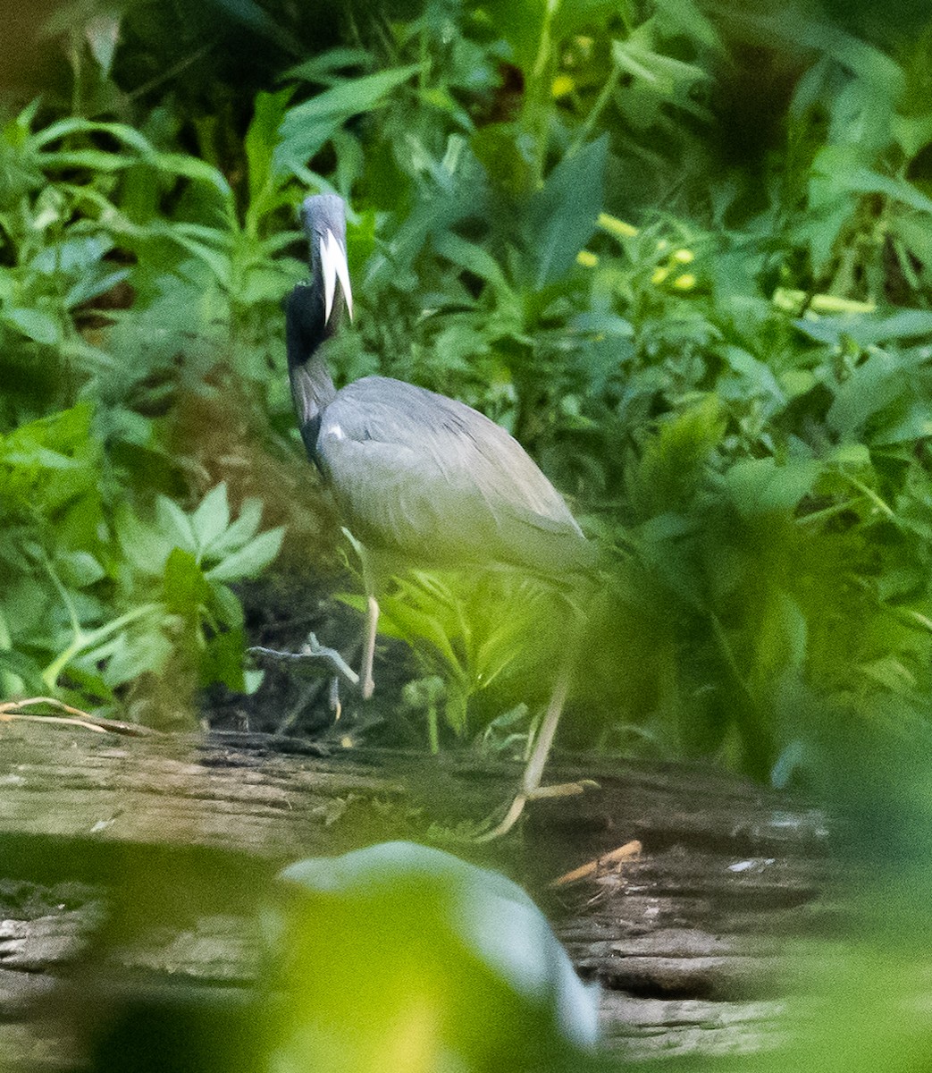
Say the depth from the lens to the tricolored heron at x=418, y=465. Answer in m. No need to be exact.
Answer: Around 1.15 m.
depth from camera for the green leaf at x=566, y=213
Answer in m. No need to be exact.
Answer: Around 1.14 m.
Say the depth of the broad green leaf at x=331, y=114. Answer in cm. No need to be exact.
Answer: Around 131 cm.
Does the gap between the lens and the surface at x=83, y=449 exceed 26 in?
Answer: Yes.
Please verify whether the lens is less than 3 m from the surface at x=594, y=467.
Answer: Yes.
